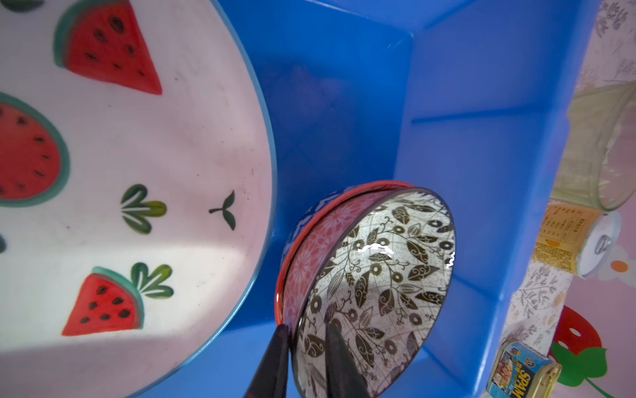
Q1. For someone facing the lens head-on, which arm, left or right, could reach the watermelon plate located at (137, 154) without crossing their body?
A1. right

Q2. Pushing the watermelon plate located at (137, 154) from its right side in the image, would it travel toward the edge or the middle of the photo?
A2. the edge

